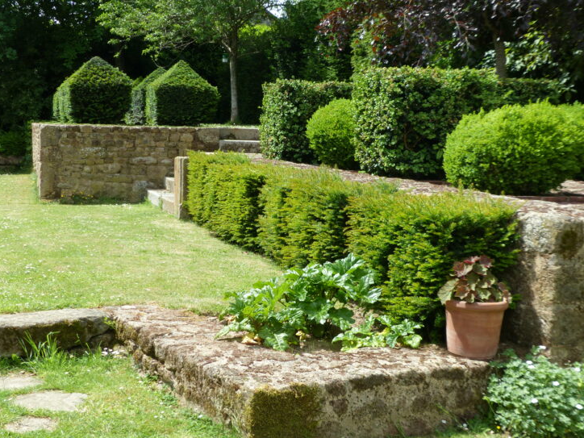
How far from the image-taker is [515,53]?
899 centimetres

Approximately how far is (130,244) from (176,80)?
5.94 metres

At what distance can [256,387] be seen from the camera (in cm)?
290

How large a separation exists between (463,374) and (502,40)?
232 inches

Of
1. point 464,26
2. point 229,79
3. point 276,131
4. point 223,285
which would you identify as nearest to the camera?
point 223,285

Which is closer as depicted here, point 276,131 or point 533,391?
point 533,391

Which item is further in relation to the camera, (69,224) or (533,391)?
(69,224)

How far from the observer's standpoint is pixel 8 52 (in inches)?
713

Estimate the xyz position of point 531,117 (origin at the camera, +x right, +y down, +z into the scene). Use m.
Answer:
(1.82, -0.77, 4.66)

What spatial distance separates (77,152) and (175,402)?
836 cm

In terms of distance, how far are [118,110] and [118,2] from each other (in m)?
7.94

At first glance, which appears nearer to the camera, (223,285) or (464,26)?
(223,285)

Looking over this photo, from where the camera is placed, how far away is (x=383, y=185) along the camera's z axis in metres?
4.72

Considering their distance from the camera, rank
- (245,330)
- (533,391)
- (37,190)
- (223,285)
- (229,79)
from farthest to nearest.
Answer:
1. (229,79)
2. (37,190)
3. (223,285)
4. (245,330)
5. (533,391)

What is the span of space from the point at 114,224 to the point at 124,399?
17.5 feet

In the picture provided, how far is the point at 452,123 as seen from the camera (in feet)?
20.9

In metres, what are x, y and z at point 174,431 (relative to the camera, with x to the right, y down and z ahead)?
(-0.59, 1.07, 3.09)

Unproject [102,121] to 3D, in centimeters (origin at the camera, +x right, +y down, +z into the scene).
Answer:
(-375, -193, 1213)

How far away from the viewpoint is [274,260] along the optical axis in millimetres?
6497

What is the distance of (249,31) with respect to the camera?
68.8 ft

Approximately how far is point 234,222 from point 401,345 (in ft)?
13.0

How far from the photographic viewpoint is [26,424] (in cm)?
305

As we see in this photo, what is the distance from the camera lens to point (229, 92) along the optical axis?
20224mm
